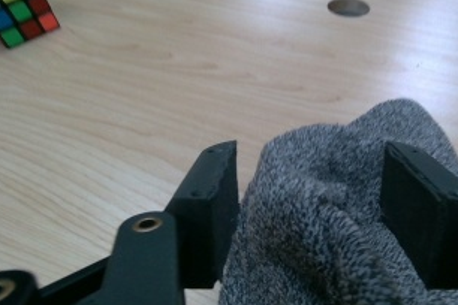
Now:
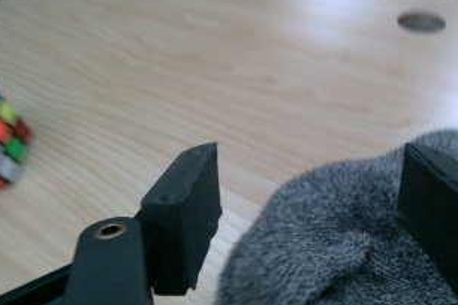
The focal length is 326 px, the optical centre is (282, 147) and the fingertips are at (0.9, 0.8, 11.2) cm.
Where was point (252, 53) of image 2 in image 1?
[191, 41]
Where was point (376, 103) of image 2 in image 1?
[309, 82]
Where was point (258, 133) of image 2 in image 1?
[202, 116]
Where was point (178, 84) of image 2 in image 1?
[120, 73]
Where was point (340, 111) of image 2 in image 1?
[277, 91]
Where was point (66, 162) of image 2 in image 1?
[6, 156]
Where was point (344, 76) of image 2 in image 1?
[280, 60]
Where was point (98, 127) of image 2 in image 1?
[37, 121]
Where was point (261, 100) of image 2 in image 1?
[203, 85]
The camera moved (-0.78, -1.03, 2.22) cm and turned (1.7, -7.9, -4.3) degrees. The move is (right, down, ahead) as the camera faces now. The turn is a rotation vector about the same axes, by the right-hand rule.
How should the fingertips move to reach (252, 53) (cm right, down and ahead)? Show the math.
Same point in image 1: (191, 41)
Lens distortion: small
Corrected for the turn = (191, 41) rotated by (-1.7, 7.9, 4.3) degrees = (246, 50)
Disparity in x = 246 - 252 = -6 px, too small to triangulate
Depth ≈ 32.0 cm
Right of the camera = (x - centre x) × depth / focal length = (252 - 282) × 32.0 / 326 = -2.9 cm
Down from the camera = (y - centre y) × depth / focal length = (53 - 147) × 32.0 / 326 = -9.2 cm
From the fingertips = (right, down, depth) - fingertips = (-2.9, -9.2, 32.0) - (0.9, 0.8, 11.2) = (-3.8, -10.0, 20.8) cm
Would closing now pinch that exact spot? no
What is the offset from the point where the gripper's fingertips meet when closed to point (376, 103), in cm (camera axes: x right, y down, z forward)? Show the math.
Same point in image 1: (309, 82)
Lens distortion: small
Corrected for the turn = (309, 82) rotated by (-1.7, 7.9, 4.3) degrees = (359, 95)
Disparity in x = 359 - 376 = -17 px
Pixels from centre = 359 - 282 = 77 px
Depth = (focal length × move right - pixels from centre × move ahead) / disparity = (326 × (-0.78) - 77 × 2.22) / (-17) = (-254.28 - 170.94) / (-17) = -425.22 / (-17) = 25.0 cm
Right of the camera = (x - centre x) × depth / focal length = (376 - 282) × 25.0 / 326 = 7.2 cm
Down from the camera = (y - centre y) × depth / focal length = (103 - 147) × 25.0 / 326 = -3.4 cm
From the fingertips = (right, down, depth) - fingertips = (7.2, -3.4, 25.0) - (0.9, 0.8, 11.2) = (6.3, -4.2, 13.8) cm
Would closing now pinch that exact spot? no
